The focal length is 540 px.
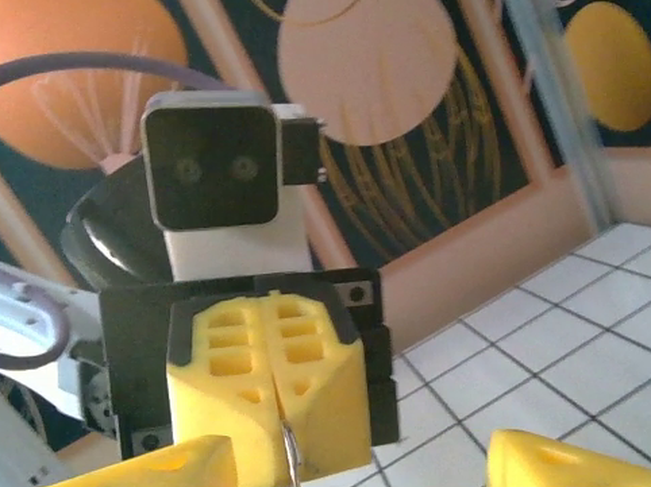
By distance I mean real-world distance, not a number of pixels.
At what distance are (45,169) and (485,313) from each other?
0.623 m

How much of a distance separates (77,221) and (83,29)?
53.6 centimetres

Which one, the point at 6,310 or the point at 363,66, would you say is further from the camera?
the point at 363,66

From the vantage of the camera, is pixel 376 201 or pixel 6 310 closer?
pixel 6 310

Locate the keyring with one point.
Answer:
(293, 470)

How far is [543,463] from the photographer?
0.240 feet

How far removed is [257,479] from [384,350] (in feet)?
0.316

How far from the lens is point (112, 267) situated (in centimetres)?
25.2

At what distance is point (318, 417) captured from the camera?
12.0cm

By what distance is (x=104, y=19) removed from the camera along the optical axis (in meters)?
0.683

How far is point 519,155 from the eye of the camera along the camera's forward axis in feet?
2.684

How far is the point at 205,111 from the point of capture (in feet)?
0.558

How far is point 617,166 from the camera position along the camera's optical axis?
0.787 meters

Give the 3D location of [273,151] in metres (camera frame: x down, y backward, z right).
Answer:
(-0.031, -0.181, -0.017)

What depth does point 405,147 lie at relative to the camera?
0.786m

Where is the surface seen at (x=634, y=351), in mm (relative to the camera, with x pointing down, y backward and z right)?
(113, -535, 322)

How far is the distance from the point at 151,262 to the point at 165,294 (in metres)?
0.071
